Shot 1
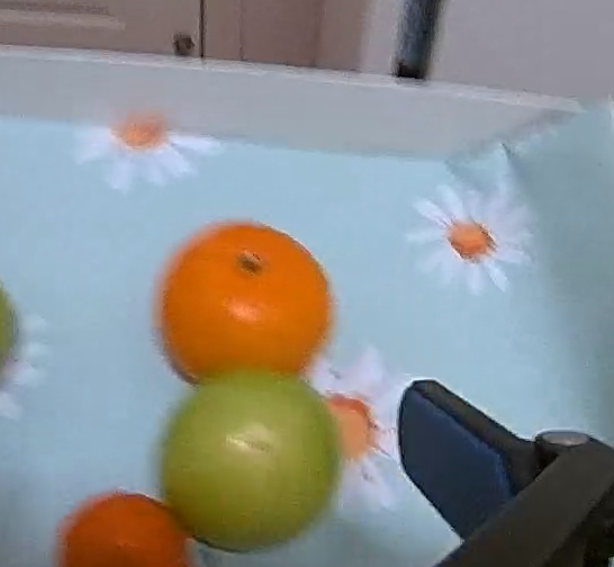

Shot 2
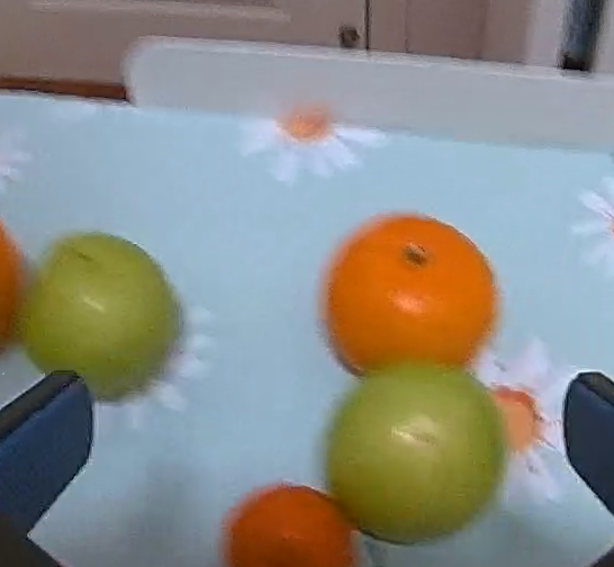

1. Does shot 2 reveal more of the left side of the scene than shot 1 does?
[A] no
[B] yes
B
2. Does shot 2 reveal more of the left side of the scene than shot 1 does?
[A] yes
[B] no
A
